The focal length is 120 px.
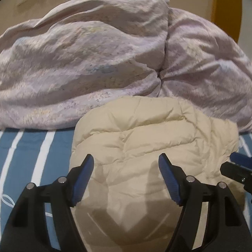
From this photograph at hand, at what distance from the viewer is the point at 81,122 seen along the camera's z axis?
20.0 cm

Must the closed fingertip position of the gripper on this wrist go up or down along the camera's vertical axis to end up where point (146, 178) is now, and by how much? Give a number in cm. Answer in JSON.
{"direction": "down", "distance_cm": 2.6}

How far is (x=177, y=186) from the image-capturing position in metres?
0.070

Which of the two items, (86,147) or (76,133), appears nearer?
(86,147)

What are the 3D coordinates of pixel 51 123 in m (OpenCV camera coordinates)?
(-0.191, -0.007, 0.263)

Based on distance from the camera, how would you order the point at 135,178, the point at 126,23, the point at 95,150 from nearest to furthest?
the point at 135,178
the point at 95,150
the point at 126,23

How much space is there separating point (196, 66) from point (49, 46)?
33.5 cm

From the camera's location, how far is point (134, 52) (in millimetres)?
213

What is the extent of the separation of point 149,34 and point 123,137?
237mm

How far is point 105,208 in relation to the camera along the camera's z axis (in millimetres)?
111

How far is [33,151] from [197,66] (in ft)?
1.493

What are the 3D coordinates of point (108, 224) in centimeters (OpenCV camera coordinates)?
(-1.9, 10.8, 9.7)

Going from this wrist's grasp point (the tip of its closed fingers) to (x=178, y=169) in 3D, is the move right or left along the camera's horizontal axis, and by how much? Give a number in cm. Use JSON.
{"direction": "right", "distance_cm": 4.3}

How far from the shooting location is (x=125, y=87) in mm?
268

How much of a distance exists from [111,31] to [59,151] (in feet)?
0.961

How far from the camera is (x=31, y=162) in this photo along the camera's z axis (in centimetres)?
21.7

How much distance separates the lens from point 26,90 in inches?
8.72

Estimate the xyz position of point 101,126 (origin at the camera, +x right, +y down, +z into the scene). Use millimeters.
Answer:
(-35, 2, 174)

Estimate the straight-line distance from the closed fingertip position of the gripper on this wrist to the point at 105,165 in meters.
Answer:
0.033

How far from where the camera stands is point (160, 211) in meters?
0.103

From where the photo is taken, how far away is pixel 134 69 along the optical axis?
240 millimetres

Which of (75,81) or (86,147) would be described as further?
(75,81)

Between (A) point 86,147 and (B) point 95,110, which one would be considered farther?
(B) point 95,110

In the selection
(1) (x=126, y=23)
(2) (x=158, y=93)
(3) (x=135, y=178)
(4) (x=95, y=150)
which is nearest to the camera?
(3) (x=135, y=178)

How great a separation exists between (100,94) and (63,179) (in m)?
0.220

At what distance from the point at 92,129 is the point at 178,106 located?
0.144 metres

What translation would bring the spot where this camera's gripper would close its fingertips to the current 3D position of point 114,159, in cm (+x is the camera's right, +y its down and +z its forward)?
(-1.5, 0.7, 1.6)
